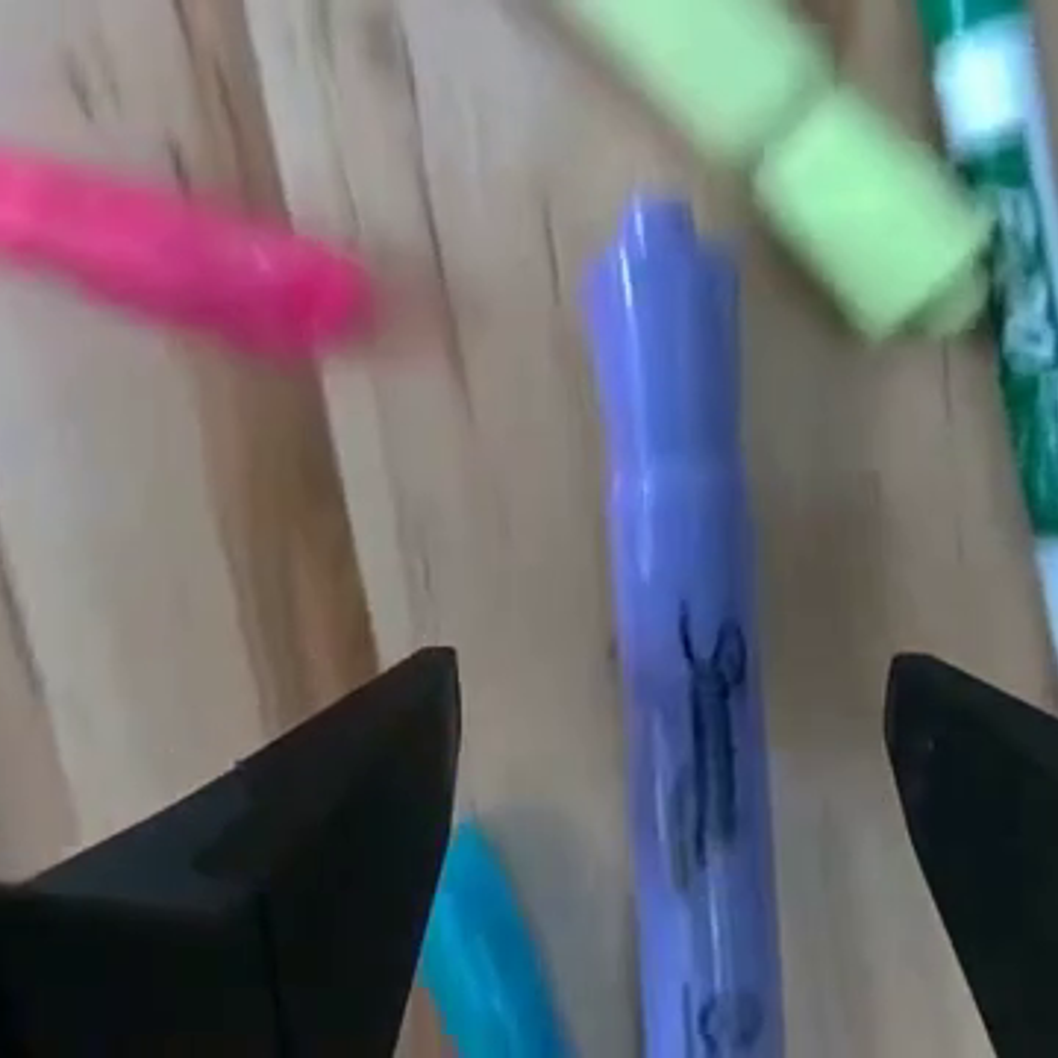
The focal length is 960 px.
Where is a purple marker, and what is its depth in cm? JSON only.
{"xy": [662, 280], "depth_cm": 10.7}
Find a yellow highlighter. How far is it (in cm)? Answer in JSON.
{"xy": [871, 210], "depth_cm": 10.5}
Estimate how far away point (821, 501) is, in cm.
12.5
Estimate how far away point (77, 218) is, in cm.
10.7
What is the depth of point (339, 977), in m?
0.068
